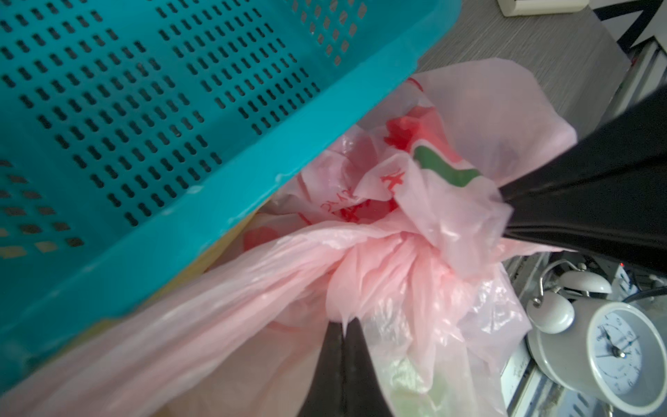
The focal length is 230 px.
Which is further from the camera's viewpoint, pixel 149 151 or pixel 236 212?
pixel 149 151

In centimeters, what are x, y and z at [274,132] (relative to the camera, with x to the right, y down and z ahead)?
(-2.2, -2.3, 8.2)

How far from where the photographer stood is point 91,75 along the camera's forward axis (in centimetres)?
15.6

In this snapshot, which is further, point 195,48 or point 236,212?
point 195,48

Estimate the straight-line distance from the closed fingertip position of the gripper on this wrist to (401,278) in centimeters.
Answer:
3.6

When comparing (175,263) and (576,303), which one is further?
(576,303)

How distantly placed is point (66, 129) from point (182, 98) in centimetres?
6.8

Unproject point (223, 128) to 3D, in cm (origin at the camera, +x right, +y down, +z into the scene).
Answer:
(-8.4, -5.1, 17.3)

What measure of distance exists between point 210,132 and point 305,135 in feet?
0.388

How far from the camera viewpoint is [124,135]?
0.155 meters

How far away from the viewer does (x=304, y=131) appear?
8.6 cm

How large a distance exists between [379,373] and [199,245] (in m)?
0.091

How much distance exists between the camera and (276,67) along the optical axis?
19.3cm

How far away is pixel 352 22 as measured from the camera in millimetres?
162

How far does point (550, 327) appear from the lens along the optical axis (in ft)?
0.643

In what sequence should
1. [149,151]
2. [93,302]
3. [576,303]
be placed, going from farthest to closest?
[576,303], [149,151], [93,302]

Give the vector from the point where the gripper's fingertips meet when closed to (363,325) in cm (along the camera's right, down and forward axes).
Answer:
(1.1, -0.2, 0.4)

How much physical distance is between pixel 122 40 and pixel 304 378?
23.4cm

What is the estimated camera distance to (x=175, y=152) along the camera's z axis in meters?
0.163

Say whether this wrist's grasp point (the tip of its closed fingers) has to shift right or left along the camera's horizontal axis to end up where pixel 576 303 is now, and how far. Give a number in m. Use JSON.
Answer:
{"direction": "right", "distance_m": 0.207}

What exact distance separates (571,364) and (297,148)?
0.901 feet

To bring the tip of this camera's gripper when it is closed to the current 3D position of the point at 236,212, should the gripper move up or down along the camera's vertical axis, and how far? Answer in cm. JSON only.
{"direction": "up", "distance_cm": 4.7}

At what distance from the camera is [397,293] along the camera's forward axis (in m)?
0.106

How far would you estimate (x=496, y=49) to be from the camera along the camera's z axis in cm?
27.5

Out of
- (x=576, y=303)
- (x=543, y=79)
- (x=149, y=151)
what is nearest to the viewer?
(x=149, y=151)

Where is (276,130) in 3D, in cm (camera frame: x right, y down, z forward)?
(-2.1, -2.4, 8.2)

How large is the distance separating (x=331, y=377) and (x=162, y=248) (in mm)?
59
